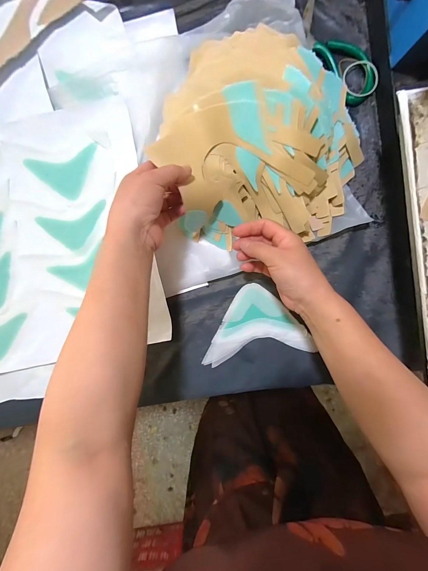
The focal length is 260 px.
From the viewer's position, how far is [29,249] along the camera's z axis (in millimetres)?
429

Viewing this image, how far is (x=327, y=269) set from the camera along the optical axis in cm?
42.4

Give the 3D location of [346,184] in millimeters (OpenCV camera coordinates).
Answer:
(210, -159, 419)

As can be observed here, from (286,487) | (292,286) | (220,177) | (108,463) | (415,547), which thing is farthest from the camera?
(286,487)

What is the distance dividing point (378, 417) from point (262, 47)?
0.446m

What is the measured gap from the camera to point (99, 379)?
0.742 feet

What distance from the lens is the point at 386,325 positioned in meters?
0.426

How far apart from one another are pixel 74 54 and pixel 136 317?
422mm

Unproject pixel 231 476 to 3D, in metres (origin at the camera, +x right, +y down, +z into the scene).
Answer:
(0.031, 0.347, 0.466)

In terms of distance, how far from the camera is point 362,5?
390 mm

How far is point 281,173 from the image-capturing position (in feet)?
1.164

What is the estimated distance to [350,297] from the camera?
43.2 centimetres

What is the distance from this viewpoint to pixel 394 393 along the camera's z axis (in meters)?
0.260

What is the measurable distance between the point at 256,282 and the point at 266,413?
536 millimetres

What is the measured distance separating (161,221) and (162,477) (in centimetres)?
145.7

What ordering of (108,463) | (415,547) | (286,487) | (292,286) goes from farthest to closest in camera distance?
(286,487) → (292,286) → (108,463) → (415,547)

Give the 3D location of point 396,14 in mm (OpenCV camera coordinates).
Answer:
(233, -346, 342)

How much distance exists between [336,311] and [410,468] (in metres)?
0.159

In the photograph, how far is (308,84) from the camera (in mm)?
315

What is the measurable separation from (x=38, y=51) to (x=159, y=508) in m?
1.776

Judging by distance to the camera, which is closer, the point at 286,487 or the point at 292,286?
the point at 292,286
